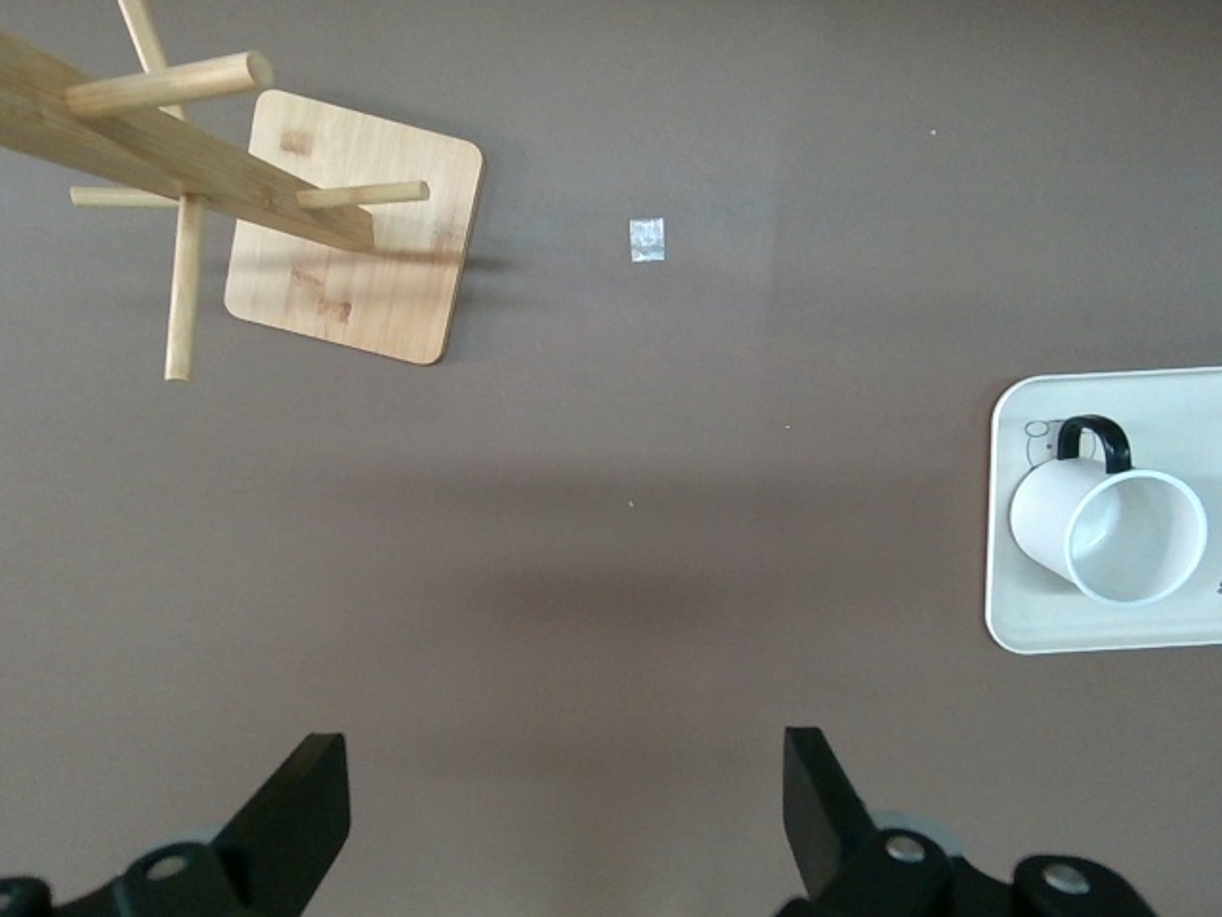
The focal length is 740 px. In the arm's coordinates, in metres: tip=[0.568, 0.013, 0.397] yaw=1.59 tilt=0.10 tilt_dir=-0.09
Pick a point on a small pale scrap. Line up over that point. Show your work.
Small pale scrap: at (646, 234)
Spot straight below the gripper: (609, 447)
Offset right in the image: about 0.030 m
Offset up in the image: about 0.155 m
Image right, in the arm's axes = (cos(yaw), sin(yaw)) = (cos(1.59), sin(1.59)) = (-0.019, 1.000)
Image up, in the arm's axes = (-sin(yaw), cos(yaw)) = (-1.000, -0.019)
Move = offset right * image right + offset up * image up = 0.030 * (-0.019, 1.000) + 0.155 * (-1.000, -0.019) = (-0.156, 0.027) m
Goal = tip + move = (0.568, 0.013) + (-0.156, 0.027) = (0.412, 0.040) m
Length of the move = sqrt((-0.156)^2 + 0.027^2) = 0.158 m
Lined up before the move (within 0.02 m)? 0.158 >= 0.02, so no
